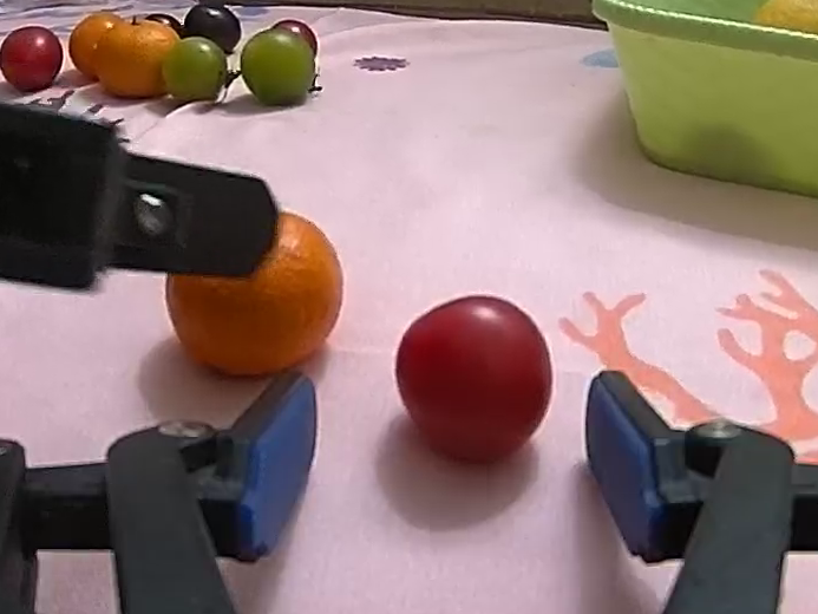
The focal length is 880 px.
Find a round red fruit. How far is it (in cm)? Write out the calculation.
Pixel: (471, 378)
Endpoints: (402, 406), (550, 357)
Size in pixels = sqrt((550 - 402)^2 + (406 - 357)^2) = 156 px
Actual size ≈ 2.8 cm
Distance from the camera = focal length * actual size / size in pixels = 880 * 2.8 / 156 = 15.8 cm
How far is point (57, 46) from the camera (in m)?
0.360
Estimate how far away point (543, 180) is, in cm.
27.7
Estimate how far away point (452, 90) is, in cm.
36.1
